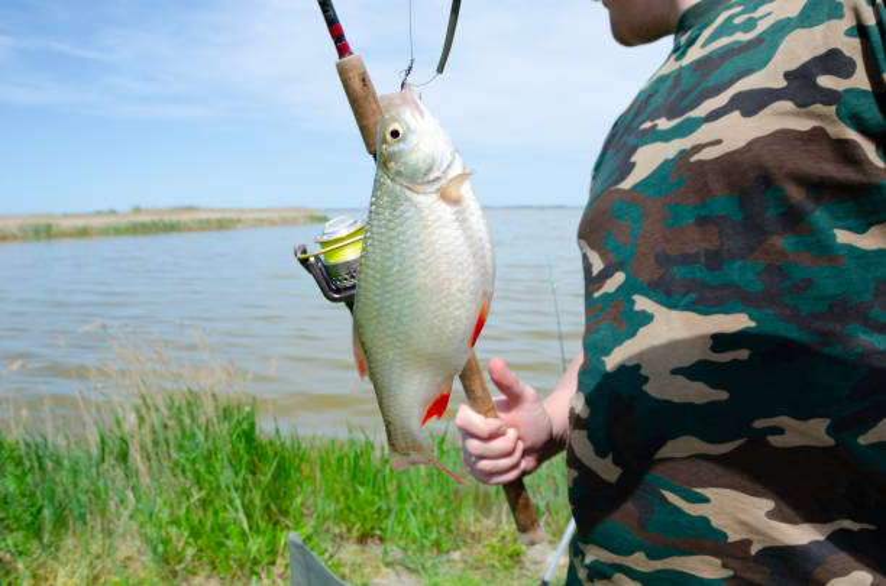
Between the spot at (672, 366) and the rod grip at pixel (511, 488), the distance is 24.6 cm.
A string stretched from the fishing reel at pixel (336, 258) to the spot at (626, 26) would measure 33.6 cm.
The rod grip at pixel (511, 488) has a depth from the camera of 76.9 cm.
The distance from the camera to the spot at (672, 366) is 58.5 cm.
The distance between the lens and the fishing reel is 66.4 cm.
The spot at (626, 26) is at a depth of 74.2 cm.
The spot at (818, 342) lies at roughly 53.6 cm from the camera.
